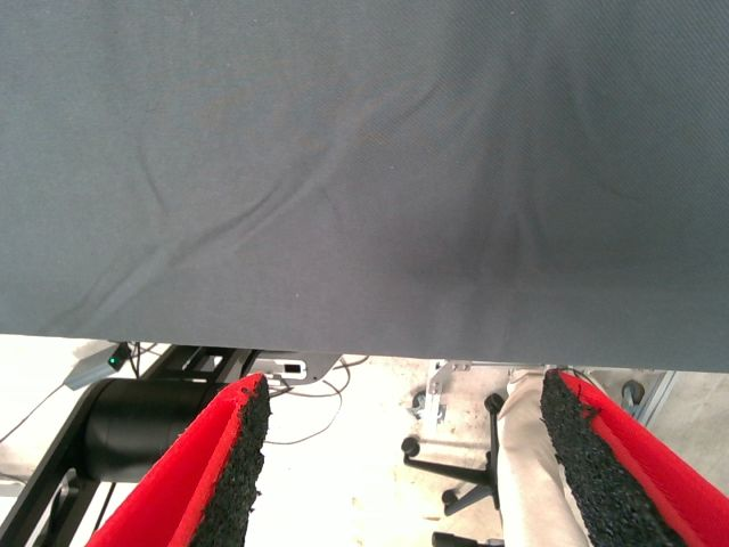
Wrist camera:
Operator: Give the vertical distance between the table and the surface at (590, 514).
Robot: ~0.133 metres.
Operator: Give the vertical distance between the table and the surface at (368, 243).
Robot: ~0.000 metres.
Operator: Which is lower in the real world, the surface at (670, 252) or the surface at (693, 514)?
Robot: The surface at (670, 252).
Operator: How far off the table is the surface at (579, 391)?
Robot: ~0.115 metres.
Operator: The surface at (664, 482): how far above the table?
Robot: ~0.136 metres.
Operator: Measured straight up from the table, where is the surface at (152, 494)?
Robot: ~0.141 metres.
